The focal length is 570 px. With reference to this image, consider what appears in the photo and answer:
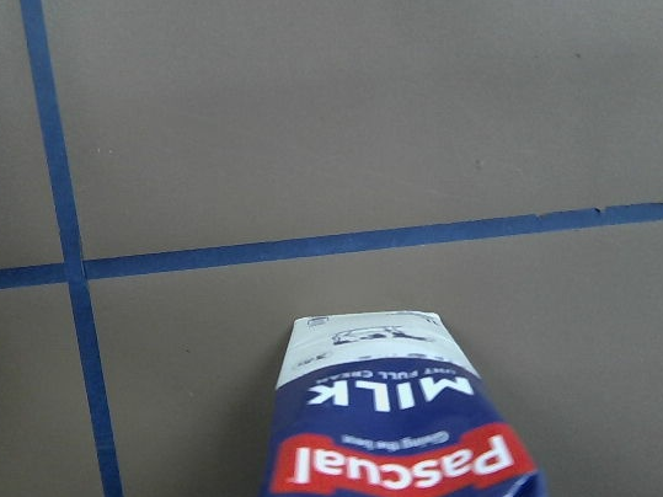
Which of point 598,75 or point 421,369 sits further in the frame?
point 598,75

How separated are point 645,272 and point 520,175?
0.275 feet

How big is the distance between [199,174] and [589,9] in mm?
206

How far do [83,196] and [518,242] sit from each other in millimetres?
217

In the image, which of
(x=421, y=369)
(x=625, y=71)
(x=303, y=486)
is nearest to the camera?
(x=303, y=486)

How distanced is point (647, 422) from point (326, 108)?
0.237 metres

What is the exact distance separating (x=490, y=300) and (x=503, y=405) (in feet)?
0.187

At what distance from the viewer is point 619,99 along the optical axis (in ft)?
0.923

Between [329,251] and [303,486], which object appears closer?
[303,486]

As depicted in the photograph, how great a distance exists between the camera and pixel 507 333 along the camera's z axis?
29.3cm

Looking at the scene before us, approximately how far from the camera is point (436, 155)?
284 mm

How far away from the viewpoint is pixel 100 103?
11.07 inches

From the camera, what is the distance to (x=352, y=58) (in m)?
0.279

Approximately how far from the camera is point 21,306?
291 millimetres

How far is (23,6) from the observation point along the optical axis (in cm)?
27.7

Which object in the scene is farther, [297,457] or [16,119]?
[16,119]

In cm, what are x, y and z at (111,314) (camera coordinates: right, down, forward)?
(-11.0, 3.3, 29.1)

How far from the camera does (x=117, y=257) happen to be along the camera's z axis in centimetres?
28.9

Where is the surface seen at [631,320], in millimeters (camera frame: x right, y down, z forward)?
(157, 38, 292)

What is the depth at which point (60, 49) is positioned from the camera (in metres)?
0.279

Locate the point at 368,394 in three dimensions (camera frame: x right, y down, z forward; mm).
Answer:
(10, 41, 161)

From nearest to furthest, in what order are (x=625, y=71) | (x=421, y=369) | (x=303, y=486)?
(x=303, y=486)
(x=421, y=369)
(x=625, y=71)

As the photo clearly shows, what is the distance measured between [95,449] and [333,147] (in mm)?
198
